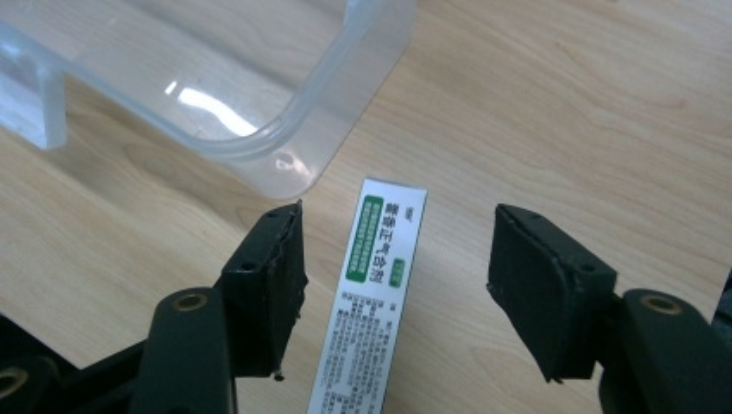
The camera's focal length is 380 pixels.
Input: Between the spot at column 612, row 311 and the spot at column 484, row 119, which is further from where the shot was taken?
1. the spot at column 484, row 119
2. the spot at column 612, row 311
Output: 1. the spot at column 484, row 119
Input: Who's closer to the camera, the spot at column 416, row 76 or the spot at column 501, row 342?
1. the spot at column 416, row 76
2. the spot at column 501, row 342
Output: 2. the spot at column 501, row 342
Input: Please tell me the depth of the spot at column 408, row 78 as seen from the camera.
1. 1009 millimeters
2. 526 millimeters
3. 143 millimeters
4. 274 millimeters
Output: 4. 274 millimeters
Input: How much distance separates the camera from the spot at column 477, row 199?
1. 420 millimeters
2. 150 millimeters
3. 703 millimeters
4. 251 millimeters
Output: 4. 251 millimeters
